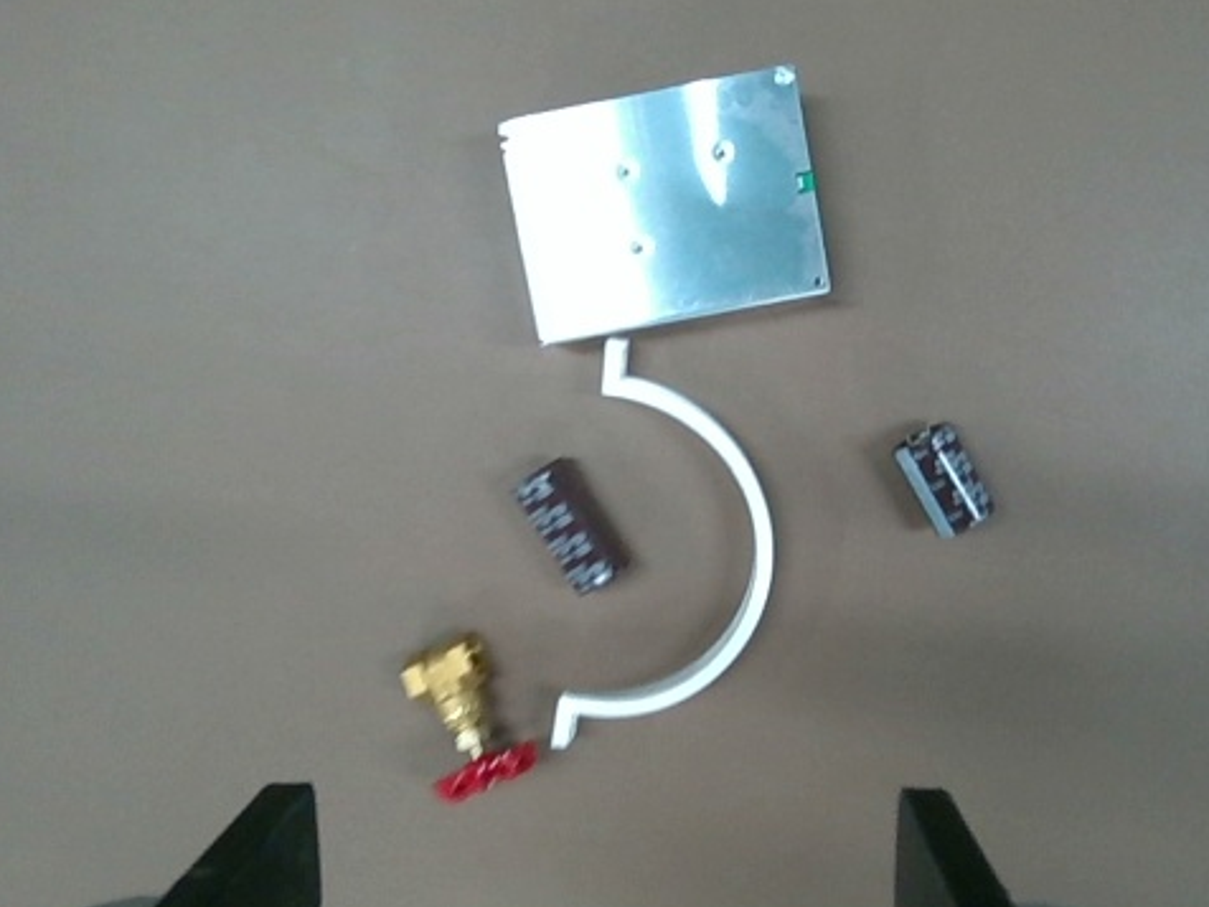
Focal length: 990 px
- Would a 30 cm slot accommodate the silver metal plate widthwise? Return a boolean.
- true
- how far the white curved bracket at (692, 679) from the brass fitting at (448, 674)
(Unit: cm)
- 11.8 cm
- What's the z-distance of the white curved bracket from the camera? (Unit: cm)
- 47.0 cm
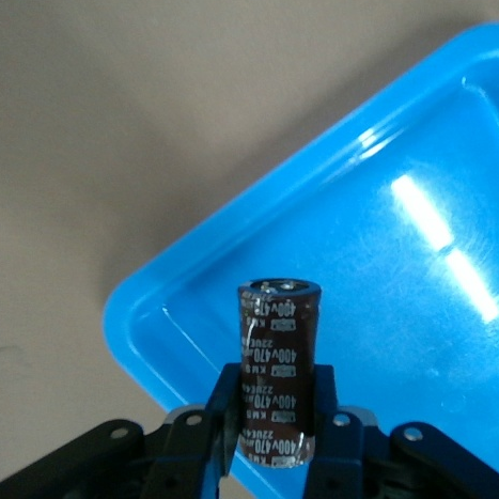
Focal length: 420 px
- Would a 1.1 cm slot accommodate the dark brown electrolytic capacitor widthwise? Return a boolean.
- false
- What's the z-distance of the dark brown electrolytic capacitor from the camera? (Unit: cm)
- 13.4 cm
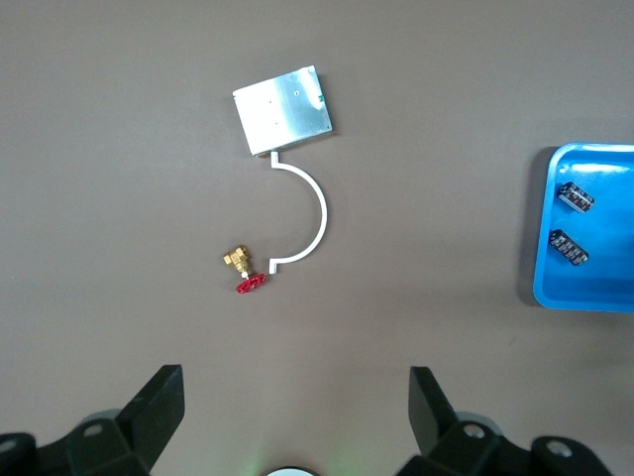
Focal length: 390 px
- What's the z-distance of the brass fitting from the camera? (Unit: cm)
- 63.4 cm
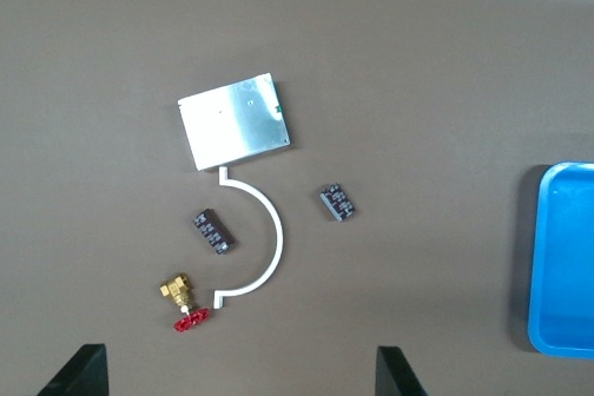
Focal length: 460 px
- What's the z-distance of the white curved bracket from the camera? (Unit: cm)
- 63.2 cm
